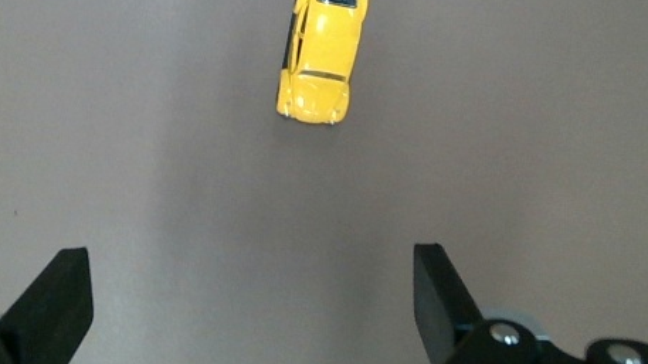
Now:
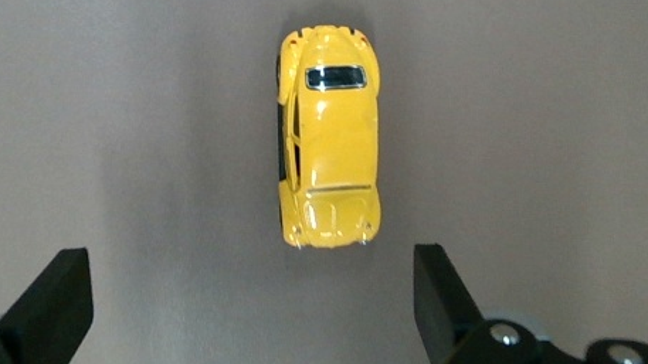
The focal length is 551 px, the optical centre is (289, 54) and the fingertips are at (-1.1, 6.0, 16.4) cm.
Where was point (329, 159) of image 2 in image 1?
[320, 51]
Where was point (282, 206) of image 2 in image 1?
[281, 86]
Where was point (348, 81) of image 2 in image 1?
[344, 1]
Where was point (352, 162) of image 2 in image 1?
[335, 57]
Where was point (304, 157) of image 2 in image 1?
[303, 47]
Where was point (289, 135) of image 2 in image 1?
[297, 32]
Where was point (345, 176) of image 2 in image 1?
[328, 66]
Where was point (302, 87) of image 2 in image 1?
[313, 0]
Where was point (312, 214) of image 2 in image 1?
[300, 94]
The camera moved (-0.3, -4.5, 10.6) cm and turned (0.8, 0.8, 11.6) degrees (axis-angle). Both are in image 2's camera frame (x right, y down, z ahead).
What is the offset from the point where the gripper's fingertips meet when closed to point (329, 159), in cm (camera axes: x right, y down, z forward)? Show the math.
Same point in image 1: (320, 51)
Lens distortion: small
Corrected for the turn = (320, 51) rotated by (-0.8, -0.8, -11.6) degrees = (312, 53)
Parallax in y = 53 − 159 = -106 px
Pixels from centre = 53 − 54 = -1 px
Depth = (focal length × move down − pixels from centre × move ahead) / parallax = (551 × (-4.5) − (-1) × 10.6) / (-106) = (-2479.5 − (-10.6)) / (-106) = -2468.9 / (-106) = 23.3 cm
Right of the camera = (x − centre x) × depth / focal length = (329 − 289) × 23.3 / 551 = 1.7 cm
Down from the camera = (y − centre y) × depth / focal length = (159 − 54) × 23.3 / 551 = 4.4 cm
From the fingertips = (right, down, depth) − fingertips = (1.7, 4.4, 23.3) − (-1.1, 6.0, 16.4) = (2.8, -1.6, 6.9) cm
Would closing now pinch that exact spot? no
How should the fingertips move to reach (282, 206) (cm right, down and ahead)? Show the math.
Same point in image 1: (281, 86)
Lens distortion: small
Corrected for the turn = (281, 86) rotated by (-0.8, -0.8, -11.6) degrees = (281, 95)
Parallax in y = 95 − 206 = -111 px
Pixels from centre = 95 − 54 = 41 px
Depth = (focal length × move down − pixels from centre × move ahead) / parallax = (551 × (-4.5) − 41 × 10.6) / (-111) = (-2479.5 − 434.6) / (-111) = -2914.1 / (-111) = 26.3 cm
Right of the camera = (x − centre x) × depth / focal length = (282 − 289) × 26.3 / 551 = -0.3 cm
Down from the camera = (y − centre y) × depth / focal length = (206 − 54) × 26.3 / 551 = 7.3 cm
From the fingertips = (right, down, depth) − fingertips = (-0.3, 7.3, 26.3) − (-1.1, 6.0, 16.4) = (0.8, 1.3, 9.9) cm
Would closing now pinch that exact spot? no
